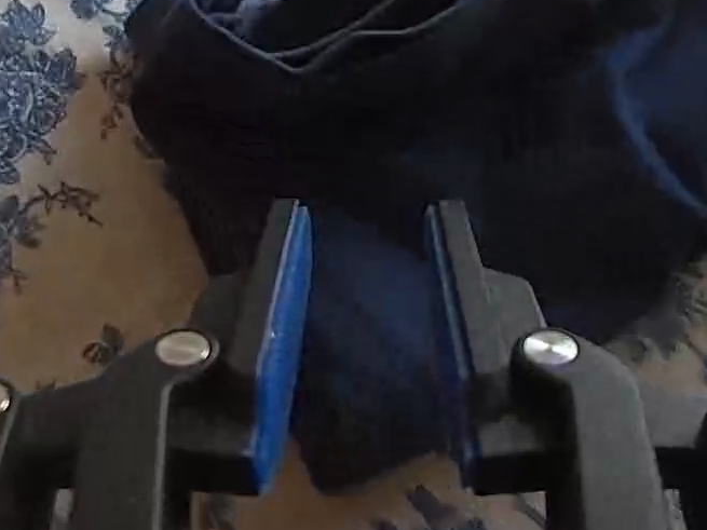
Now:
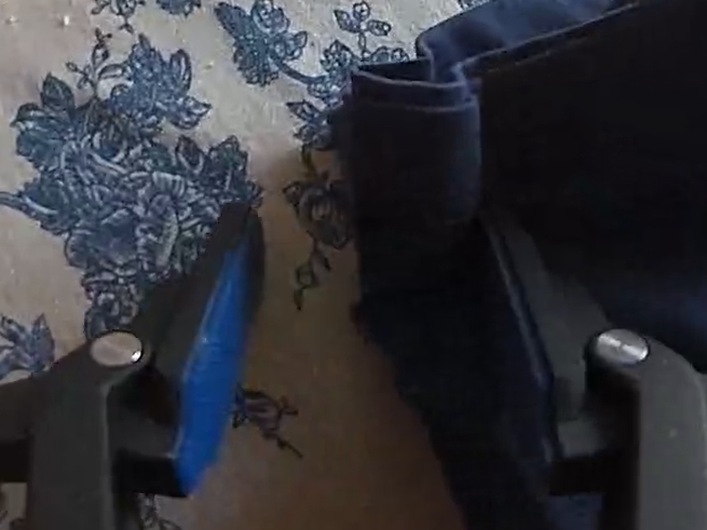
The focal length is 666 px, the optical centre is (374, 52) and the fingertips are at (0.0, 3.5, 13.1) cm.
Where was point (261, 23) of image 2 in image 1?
out of view
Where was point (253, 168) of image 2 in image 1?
[80, 65]
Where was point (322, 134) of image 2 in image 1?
[123, 42]
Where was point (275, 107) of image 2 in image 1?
[94, 30]
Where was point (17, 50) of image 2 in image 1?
out of view
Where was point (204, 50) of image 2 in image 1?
[52, 2]
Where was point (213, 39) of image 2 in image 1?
out of view
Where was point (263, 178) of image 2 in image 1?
[86, 70]
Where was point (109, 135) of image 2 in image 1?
out of view
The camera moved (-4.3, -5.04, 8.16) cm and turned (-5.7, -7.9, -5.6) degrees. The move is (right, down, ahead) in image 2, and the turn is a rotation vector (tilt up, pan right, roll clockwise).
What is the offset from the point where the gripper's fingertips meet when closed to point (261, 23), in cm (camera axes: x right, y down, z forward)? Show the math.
In image 1: out of view, so can't triangulate
Depth ≈ 16.0 cm
Right of the camera = (x - centre x) * depth / focal length = (261 - 374) * 16.0 / 666 = -2.7 cm
Down from the camera = (y - centre y) * depth / focal length = (23 - 52) * 16.0 / 666 = -0.7 cm
Offset = (right, down, depth) - fingertips = (-2.7, -0.7, 16.0) - (0.0, 3.5, 13.1) = (-2.7, -4.2, 2.9) cm
Between the fingers? no
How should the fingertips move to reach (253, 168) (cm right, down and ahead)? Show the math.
In image 1: (80, 65)
Lens distortion: significant, but it mostly cancels in the depth
With the camera's turn undone = (80, 65) rotated by (5.7, 7.9, 5.6) degrees = (186, -24)
Shift in y = -24 - 168 = -192 px
Pixels from centre = -24 - 52 = -76 px
Depth = (focal length * move down - pixels from centre * move ahead) / shift = (666 * (-5.04) - (-76) * 8.16) / (-192) = (-3356.64 - (-620.16)) / (-192) = -2736.48 / (-192) = 14.3 cm
Right of the camera = (x - centre x) * depth / focal length = (253 - 374) * 14.3 / 666 = -2.6 cm
Down from the camera = (y - centre y) * depth / focal length = (168 - 52) * 14.3 / 666 = 2.5 cm
Offset = (right, down, depth) - fingertips = (-2.6, 2.5, 14.3) - (0.0, 3.5, 13.1) = (-2.6, -1.0, 1.2) cm
Between the fingers? maybe
